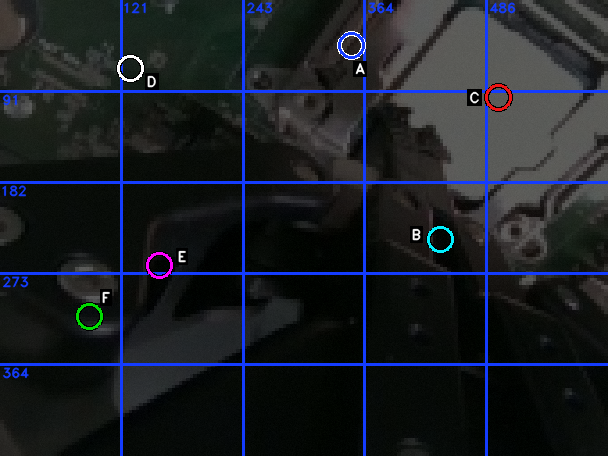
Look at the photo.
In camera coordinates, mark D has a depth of 174 millimetres.
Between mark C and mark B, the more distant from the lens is mark C.
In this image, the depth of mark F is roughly 69 millimetres.
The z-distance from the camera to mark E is 94 millimetres.
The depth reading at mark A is 156 millimetres.
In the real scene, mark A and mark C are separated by 38 millimetres, point to point.
